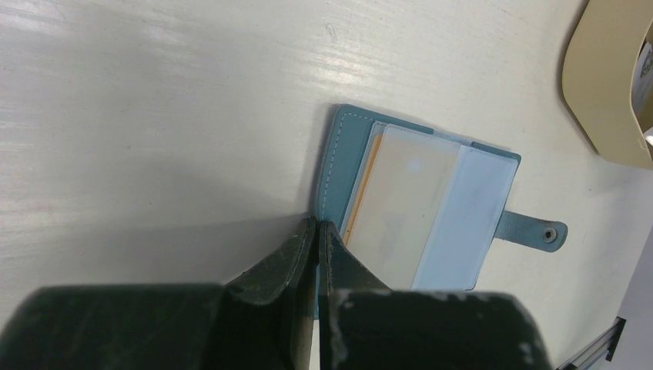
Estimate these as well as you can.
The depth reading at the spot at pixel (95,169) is 10.2 cm.
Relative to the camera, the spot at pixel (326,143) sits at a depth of 14.7 cm.
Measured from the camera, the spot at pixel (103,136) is 10.1 cm away.
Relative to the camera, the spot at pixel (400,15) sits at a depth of 15.0 cm.
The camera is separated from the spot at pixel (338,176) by 14.8 cm.
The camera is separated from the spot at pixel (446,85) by 17.9 cm.
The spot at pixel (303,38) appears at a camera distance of 12.7 cm.
